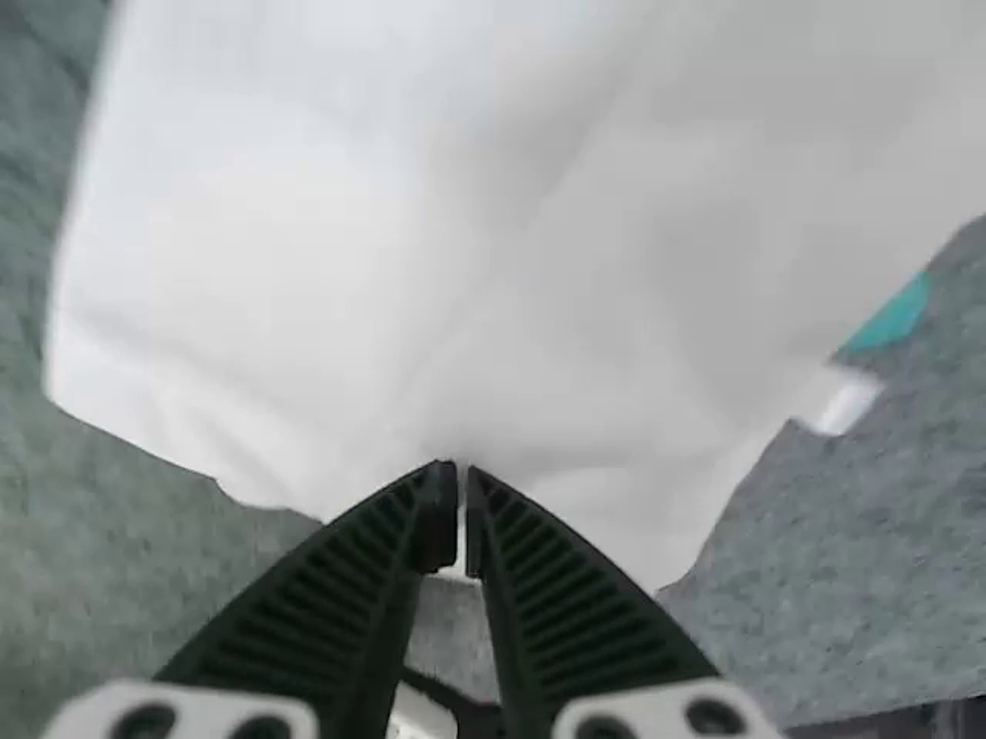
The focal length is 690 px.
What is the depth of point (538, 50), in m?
0.183
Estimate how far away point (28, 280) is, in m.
0.211
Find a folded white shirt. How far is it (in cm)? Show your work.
Pixel: (461, 233)
Edges: (50, 295), (888, 295)
Apparent span = 888 - 50 = 838 px
Actual span: about 25.0 cm
Distance from the camera = focal length * actual span / apparent span = 690 * 25.0 / 838 = 20.6 cm
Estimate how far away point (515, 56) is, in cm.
18.4
